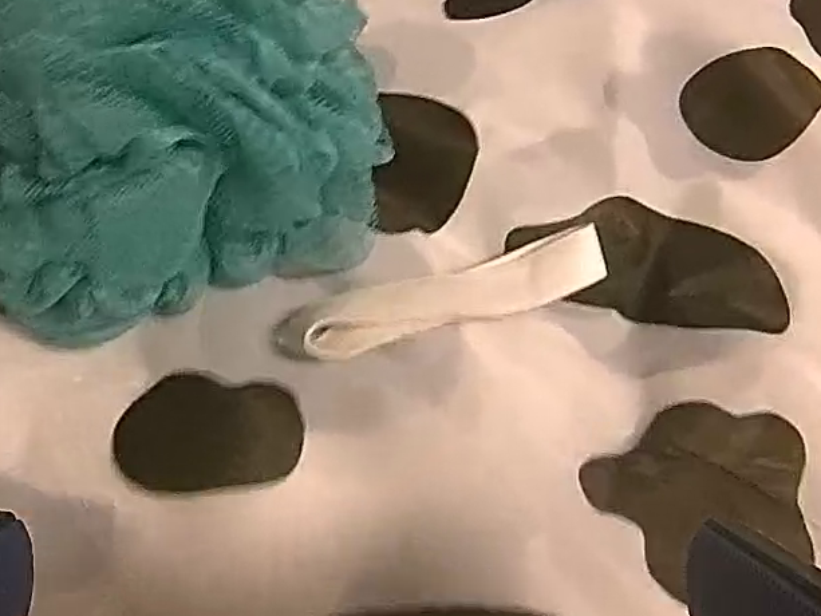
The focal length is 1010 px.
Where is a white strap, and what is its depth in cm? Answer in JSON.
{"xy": [560, 265], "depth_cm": 27.6}
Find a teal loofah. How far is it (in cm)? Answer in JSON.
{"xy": [143, 102], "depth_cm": 21.6}
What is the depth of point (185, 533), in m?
0.23
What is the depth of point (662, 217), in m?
0.30
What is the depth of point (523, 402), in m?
0.25
